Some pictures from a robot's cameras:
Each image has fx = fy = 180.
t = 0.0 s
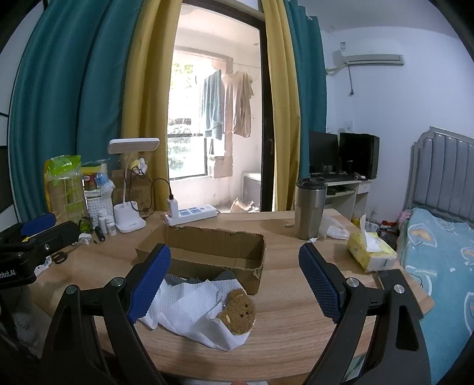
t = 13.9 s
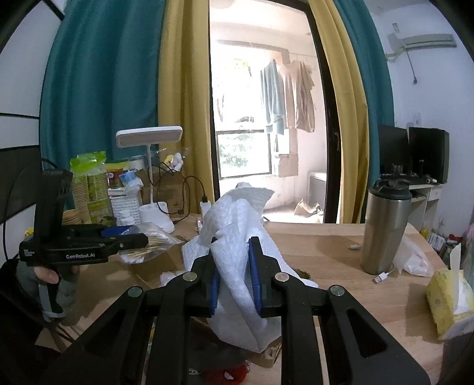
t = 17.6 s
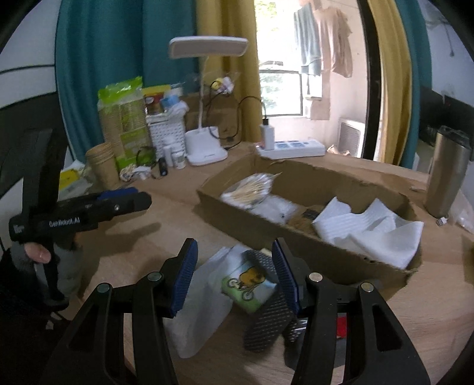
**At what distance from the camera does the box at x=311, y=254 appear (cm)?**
About 14.2 cm.

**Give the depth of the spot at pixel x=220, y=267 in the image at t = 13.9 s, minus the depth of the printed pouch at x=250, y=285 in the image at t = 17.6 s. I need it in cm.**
-5.8 cm.

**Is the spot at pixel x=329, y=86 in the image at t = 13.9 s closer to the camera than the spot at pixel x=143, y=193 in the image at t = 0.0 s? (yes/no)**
No.

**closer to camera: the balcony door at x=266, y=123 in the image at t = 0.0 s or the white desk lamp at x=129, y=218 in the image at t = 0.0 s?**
The white desk lamp.

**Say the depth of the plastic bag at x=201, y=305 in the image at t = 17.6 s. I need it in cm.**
About 15.5 cm.

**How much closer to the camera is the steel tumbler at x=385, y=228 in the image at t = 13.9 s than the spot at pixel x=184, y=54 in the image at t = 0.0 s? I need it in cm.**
140.0 cm.

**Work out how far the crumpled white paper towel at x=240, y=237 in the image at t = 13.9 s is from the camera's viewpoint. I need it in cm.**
About 11.8 cm.

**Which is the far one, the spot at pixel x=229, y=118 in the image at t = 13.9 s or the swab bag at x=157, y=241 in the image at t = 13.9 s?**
The spot at pixel x=229, y=118 in the image at t = 13.9 s.

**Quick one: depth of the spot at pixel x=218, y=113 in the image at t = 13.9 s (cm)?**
About 215.1 cm.

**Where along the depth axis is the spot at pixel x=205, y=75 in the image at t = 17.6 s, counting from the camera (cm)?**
About 46.8 cm.

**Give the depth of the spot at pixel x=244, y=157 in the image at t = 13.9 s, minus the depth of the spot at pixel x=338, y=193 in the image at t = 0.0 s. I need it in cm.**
113.2 cm.

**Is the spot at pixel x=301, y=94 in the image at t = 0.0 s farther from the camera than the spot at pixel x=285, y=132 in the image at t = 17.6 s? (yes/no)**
No.

